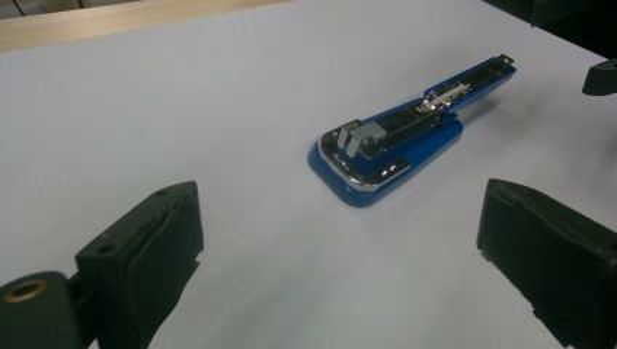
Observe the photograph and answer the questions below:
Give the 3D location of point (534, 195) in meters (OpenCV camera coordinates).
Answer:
(0.056, 0.005, 0.078)

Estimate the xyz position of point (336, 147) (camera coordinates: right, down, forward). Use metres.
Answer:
(0.019, -0.018, 0.210)

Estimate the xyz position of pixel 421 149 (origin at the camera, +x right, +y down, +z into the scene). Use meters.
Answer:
(0.083, -0.019, 0.234)

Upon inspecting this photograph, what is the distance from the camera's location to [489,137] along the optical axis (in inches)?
10.80

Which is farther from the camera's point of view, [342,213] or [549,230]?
[342,213]

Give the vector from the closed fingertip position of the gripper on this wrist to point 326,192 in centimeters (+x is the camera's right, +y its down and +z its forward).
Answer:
(0.2, 0.4, 9.4)

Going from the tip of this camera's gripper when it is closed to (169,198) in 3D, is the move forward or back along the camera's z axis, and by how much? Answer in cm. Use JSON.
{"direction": "back", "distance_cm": 3.3}

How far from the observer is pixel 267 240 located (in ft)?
0.589

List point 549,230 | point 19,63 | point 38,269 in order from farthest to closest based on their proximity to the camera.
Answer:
1. point 19,63
2. point 38,269
3. point 549,230

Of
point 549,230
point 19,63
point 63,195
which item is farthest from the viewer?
point 19,63

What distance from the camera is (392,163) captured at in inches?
8.30

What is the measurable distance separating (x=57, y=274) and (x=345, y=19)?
0.382 m

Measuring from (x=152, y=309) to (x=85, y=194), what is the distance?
0.146 metres

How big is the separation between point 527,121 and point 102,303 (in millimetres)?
353

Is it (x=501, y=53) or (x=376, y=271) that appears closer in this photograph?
(x=376, y=271)

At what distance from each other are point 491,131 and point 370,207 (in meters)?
0.155

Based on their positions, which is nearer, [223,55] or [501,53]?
[223,55]

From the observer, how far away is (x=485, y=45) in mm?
389

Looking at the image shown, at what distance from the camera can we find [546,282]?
70 millimetres

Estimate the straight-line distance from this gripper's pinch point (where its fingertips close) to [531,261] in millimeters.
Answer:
60

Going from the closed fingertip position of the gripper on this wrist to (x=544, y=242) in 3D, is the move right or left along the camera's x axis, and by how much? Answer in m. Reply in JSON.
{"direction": "right", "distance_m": 0.043}

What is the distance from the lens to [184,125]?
0.225 m

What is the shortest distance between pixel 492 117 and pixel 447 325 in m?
0.210

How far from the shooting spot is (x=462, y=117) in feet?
0.940

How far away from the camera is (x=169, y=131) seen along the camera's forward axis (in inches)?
8.63

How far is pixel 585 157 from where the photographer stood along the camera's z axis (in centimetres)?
27.8

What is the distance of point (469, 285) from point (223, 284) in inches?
5.45
